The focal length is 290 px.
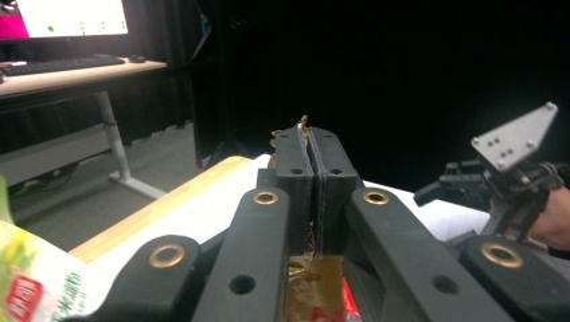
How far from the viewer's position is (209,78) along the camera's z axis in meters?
1.365

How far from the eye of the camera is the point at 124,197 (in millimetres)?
1664

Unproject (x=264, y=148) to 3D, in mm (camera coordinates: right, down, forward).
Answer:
(-101, -63, 1416)

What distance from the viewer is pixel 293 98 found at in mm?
1224

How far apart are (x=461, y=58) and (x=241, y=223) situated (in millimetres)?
1006

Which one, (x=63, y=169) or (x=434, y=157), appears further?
(x=63, y=169)

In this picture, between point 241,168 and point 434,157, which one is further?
point 434,157

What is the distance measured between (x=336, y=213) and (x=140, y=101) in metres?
2.504

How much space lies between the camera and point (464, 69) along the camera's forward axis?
2.829 ft

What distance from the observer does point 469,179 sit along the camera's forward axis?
36.7 centimetres

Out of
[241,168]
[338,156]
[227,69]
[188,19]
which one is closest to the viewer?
[338,156]

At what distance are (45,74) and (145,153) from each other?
1119 millimetres

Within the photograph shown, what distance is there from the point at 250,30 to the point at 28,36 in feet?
3.265

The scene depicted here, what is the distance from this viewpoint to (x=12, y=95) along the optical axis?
0.848 m

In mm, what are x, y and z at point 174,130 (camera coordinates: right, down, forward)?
(-1001, -276, 2628)

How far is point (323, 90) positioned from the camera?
3.724ft

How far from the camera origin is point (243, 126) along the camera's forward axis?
1.445 m
